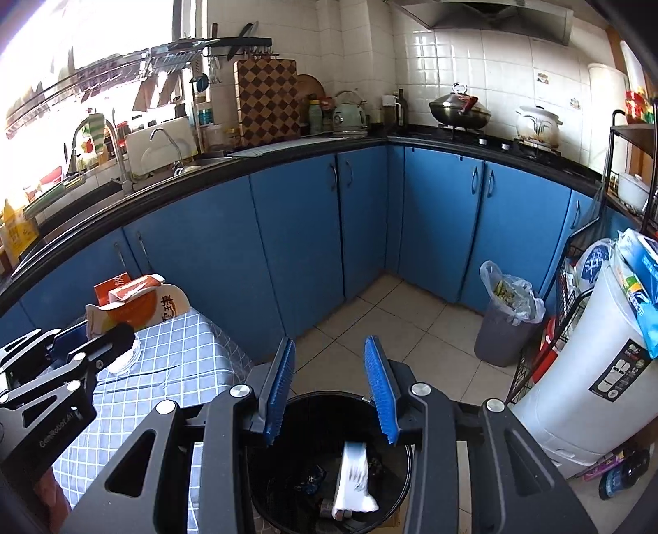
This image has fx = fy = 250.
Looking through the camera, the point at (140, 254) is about 500 millimeters away.
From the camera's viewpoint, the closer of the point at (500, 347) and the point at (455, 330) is the point at (500, 347).
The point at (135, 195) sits 490 millimeters from the camera.
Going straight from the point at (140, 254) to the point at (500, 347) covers 1261 millimeters.
